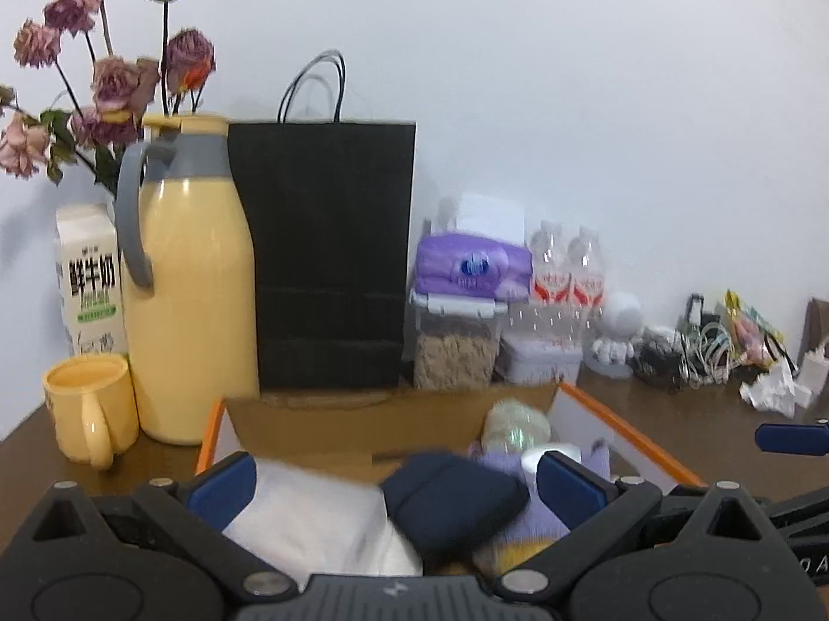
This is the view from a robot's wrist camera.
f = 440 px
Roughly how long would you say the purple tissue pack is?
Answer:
13.4 cm.
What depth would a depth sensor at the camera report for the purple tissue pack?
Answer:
49.6 cm.
